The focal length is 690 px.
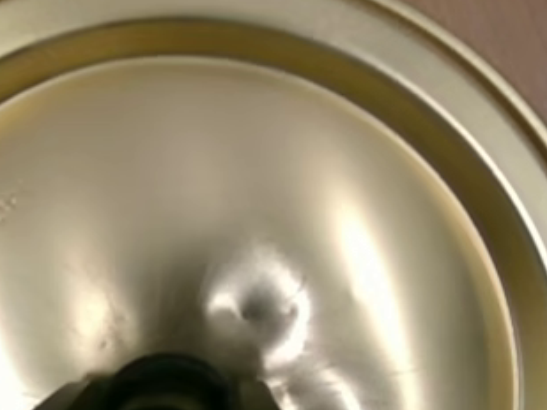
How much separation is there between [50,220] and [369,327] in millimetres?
70

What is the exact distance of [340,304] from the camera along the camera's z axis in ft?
0.480

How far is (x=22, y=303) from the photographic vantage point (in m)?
0.140

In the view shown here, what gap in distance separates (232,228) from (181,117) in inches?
1.01

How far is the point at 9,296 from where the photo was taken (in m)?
0.139

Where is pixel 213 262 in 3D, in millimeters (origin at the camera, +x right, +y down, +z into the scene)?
(-13, 12, 144)

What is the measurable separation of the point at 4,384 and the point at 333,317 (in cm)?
7.0

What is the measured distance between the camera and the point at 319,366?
146 mm

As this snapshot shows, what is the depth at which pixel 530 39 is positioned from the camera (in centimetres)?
22.8

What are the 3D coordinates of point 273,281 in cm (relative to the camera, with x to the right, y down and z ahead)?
(0.0, 1.6, 14.5)

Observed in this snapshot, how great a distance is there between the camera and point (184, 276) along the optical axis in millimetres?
143

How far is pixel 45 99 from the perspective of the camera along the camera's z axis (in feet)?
0.465

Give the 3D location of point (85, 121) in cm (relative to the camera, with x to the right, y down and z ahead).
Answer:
(-3.9, -1.7, 14.2)

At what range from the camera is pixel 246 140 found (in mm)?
145

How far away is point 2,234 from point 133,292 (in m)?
0.030

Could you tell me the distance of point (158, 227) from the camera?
14.3 centimetres
